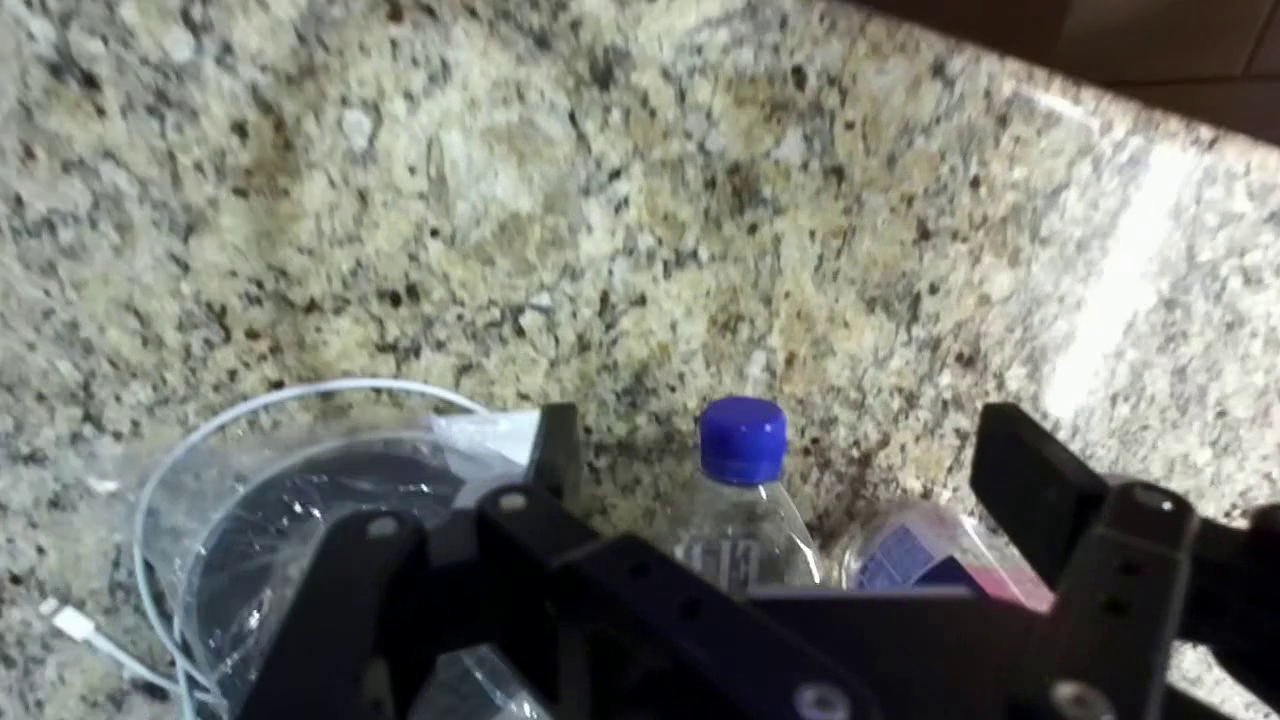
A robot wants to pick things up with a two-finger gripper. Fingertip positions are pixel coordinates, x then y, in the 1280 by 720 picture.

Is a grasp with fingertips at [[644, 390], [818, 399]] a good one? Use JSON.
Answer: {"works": true}

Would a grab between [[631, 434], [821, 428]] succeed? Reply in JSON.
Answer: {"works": true}

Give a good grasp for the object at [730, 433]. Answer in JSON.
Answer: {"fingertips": [[663, 464], [795, 382]]}

